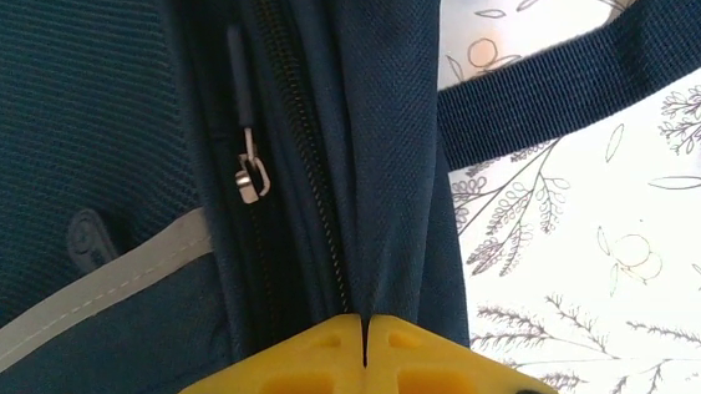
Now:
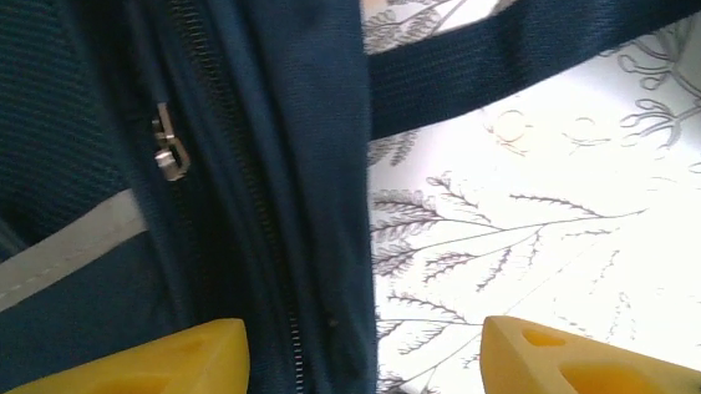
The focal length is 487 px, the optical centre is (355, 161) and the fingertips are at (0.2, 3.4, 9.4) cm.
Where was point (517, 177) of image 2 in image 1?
[636, 305]
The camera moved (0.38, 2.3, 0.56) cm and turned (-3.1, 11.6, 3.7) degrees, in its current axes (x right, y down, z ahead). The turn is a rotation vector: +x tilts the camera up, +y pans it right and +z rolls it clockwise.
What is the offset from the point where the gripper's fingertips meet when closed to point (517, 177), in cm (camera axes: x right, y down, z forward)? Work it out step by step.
In image 1: (636, 305)
Lens distortion: small
With the camera's turn undone = (636, 305) rotated by (3.1, -11.6, -3.7) degrees = (521, 252)
Disparity in y = 252 - 177 = 75 px
Pixels from centre = 252 - 161 = 91 px
Depth = (focal length · move down - pixels from centre · move ahead) / disparity = (487 · 2.3 - 91 · 0.56) / 75 = (1120.1 - 50.96) / 75 = 1069.14 / 75 = 14.3 cm
Right of the camera = (x - centre x) · depth / focal length = (517 - 355) · 14.3 / 487 = 4.8 cm
Down from the camera = (y - centre y) · depth / focal length = (177 - 161) · 14.3 / 487 = 0.5 cm
Offset = (right, down, depth) - fingertips = (4.8, 0.5, 14.3) - (0.2, 3.4, 9.4) = (4.6, -2.9, 4.9) cm
Between the fingers? no
